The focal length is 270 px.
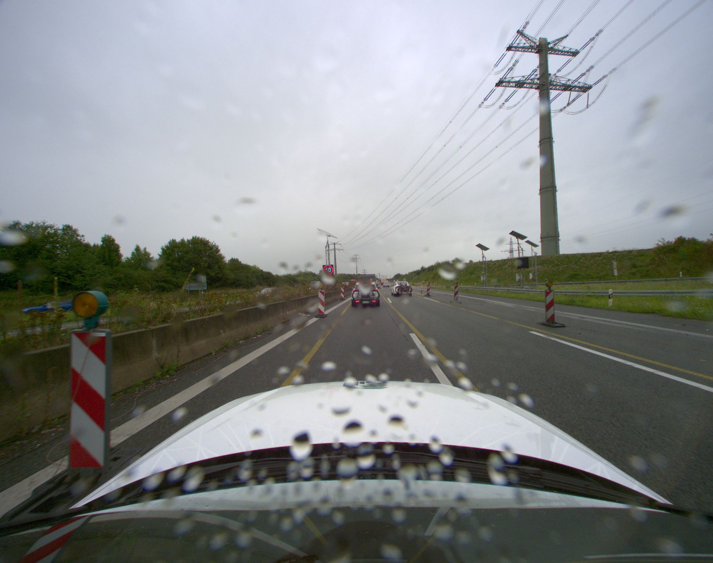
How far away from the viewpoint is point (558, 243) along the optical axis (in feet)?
209

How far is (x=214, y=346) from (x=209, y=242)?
59.4 metres

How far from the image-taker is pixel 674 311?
10.4 meters

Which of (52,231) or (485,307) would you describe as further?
(52,231)

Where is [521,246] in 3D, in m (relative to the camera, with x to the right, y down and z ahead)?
(16.32, -3.33, 27.22)

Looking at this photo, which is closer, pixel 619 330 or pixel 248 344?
pixel 248 344

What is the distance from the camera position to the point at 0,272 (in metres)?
33.8

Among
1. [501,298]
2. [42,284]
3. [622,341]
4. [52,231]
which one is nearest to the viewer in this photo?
[622,341]

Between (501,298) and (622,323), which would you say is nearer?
(622,323)

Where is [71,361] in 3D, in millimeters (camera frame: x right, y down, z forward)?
(-3583, 995, 3295)

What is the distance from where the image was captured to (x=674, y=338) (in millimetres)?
6588

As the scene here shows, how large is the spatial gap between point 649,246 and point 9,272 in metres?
92.0

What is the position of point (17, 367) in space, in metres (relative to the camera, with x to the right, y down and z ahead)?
(-3.63, 0.92, 2.82)

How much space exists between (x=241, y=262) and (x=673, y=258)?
3224 inches

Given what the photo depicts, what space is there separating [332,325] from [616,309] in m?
13.6

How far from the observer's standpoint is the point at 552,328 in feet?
27.7

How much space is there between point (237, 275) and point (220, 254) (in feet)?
19.0

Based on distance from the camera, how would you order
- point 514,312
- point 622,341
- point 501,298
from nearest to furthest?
1. point 622,341
2. point 514,312
3. point 501,298

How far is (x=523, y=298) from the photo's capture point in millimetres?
21242

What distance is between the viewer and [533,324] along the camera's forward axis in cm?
903

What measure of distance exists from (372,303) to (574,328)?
9.57 metres

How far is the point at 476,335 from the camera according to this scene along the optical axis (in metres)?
7.38

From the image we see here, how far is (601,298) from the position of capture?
1649cm
